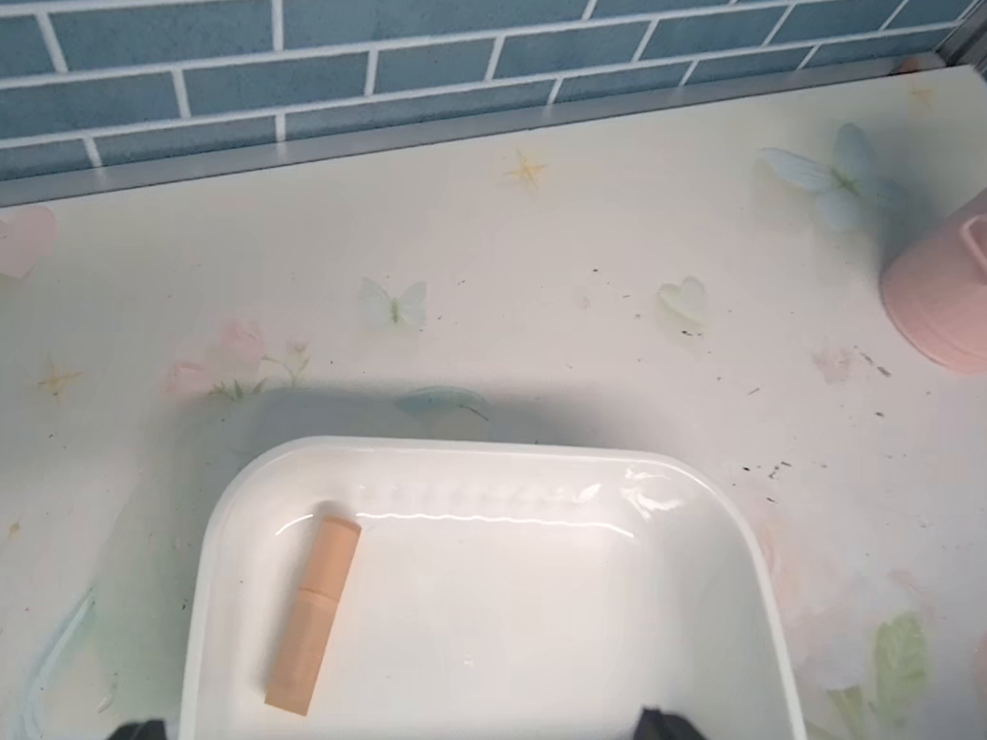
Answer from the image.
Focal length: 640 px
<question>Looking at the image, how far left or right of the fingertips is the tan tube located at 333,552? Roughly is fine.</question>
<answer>Just about 3 cm left.</answer>
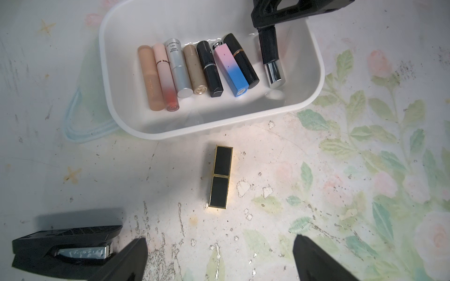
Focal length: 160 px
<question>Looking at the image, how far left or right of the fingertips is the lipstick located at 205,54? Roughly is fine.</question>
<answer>Just about 2 cm left.</answer>
